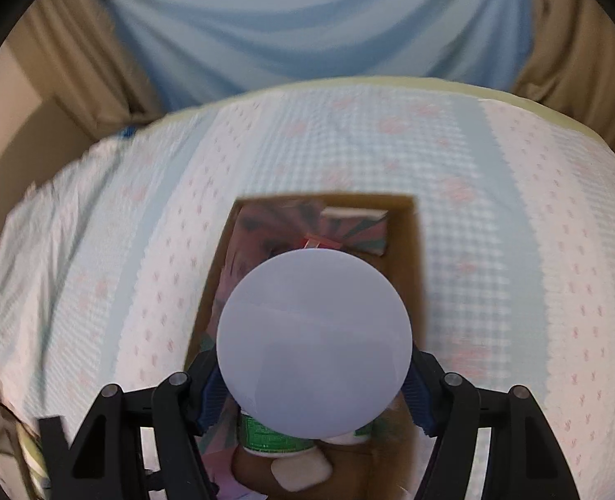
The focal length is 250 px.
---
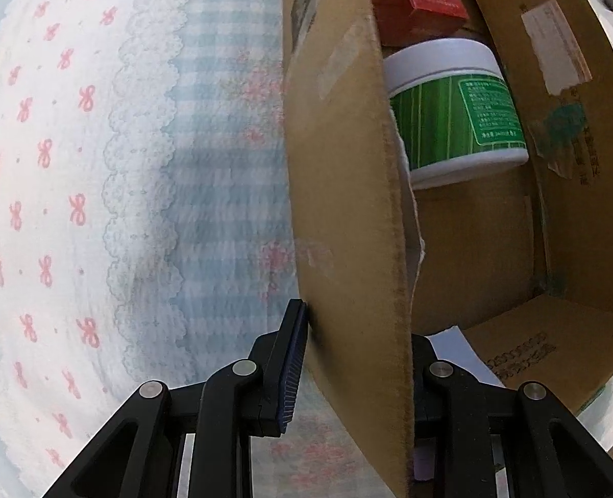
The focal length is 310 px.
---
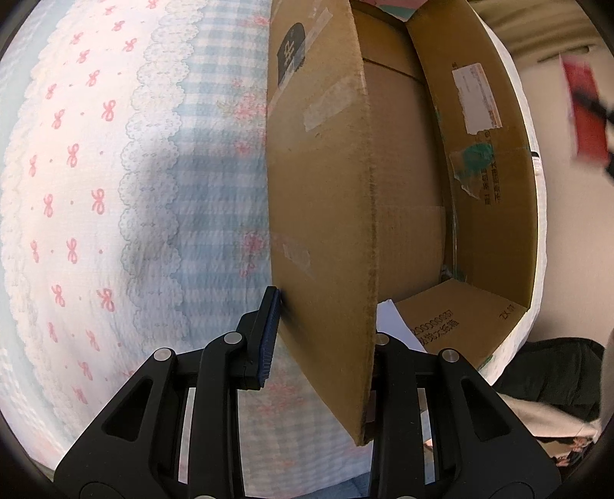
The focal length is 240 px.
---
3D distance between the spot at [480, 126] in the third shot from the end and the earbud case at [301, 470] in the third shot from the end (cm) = 55.0
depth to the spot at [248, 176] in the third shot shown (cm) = 12.7
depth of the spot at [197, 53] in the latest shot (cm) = 10.9
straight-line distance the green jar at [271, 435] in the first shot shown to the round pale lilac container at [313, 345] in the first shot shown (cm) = 14.4
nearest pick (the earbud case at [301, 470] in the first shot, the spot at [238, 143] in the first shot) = earbud case at [301, 470] in the first shot
